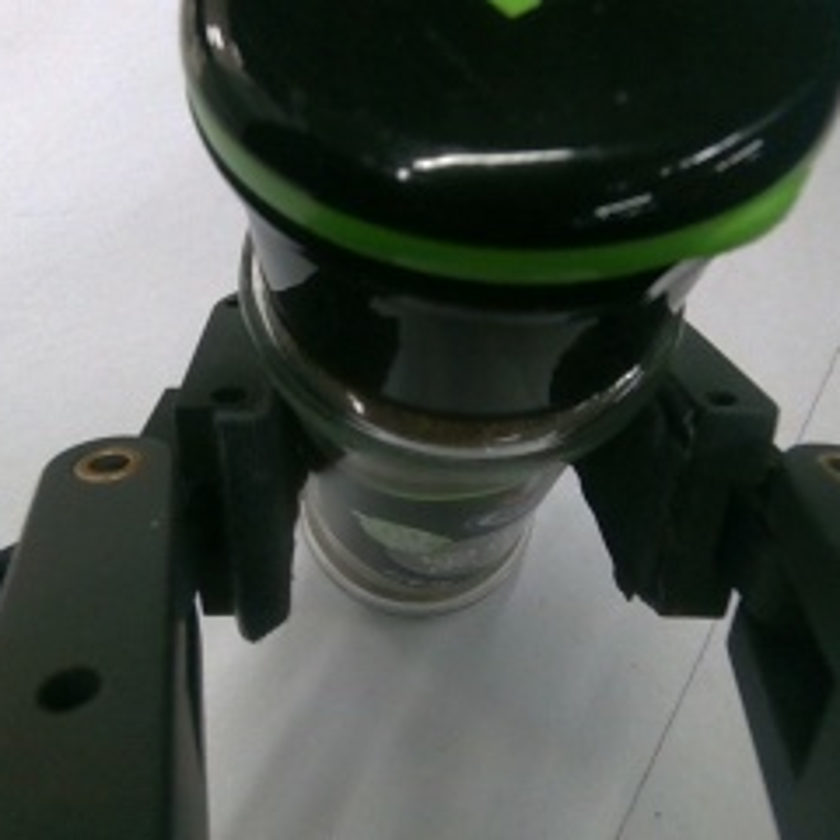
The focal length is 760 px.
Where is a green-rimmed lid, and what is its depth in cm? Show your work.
Position in the image: (505, 141)
Edge pixels: (208, 141), (817, 141)
Apparent size = 817 − 208 = 609 px
True size ≈ 3.2 cm
Depth = focal length × true size ÷ apparent size = 760 × 3.2 ÷ 609 = 4.0 cm
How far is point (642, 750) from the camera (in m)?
0.128
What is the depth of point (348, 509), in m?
0.087
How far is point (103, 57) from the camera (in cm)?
19.1
